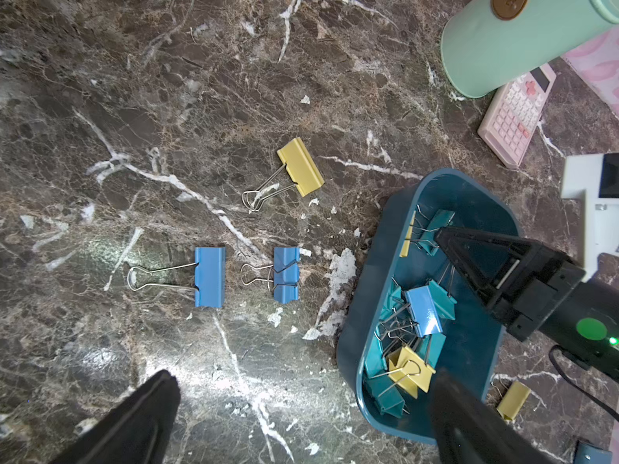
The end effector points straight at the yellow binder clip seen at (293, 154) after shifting 0.8 centimeters left and 3.7 centimeters up.
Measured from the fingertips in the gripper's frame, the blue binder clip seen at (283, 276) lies 1.8 centimeters left, 5.8 centimeters down and 14.6 centimeters forward.
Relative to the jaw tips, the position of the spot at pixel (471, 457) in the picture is lower.
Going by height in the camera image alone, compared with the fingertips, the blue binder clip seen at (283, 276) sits higher.
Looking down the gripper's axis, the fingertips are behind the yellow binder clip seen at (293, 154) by 20.4 centimeters.
